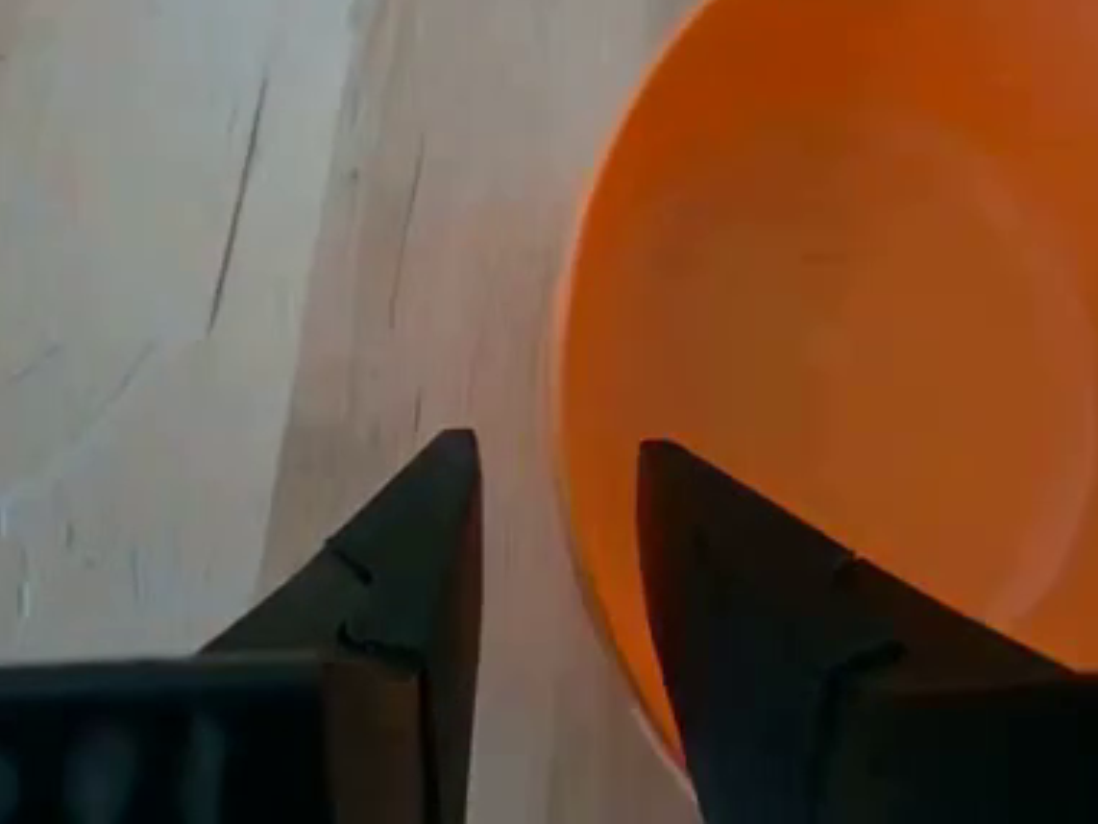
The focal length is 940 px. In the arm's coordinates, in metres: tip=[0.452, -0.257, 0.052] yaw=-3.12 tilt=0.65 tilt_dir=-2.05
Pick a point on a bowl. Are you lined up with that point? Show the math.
Bowl: pixel (912, 278)
Going straight down, the gripper lands at: (546, 479)
Error right in the picture ~ 0.060 m
Error up in the picture ~ 0.031 m
Picture right, in the arm's axes = (cos(yaw), sin(yaw)) = (cos(-3.12), sin(-3.12)) = (-1.000, -0.022)
Picture up, in the arm's axes = (-sin(yaw), cos(yaw)) = (0.022, -1.000)
Move = error right * picture right + error up * picture up = 0.060 * (-1.000, -0.022) + 0.031 * (0.022, -1.000) = (-0.059, -0.032) m
Target = tip + move = (0.452, -0.257) + (-0.059, -0.032) = (0.393, -0.289) m
Distance to move = sqrt((-0.059)**2 + (-0.032)**2) = 0.067 m
Lined up (within 0.02 m)? 0.067 >= 0.02, so no
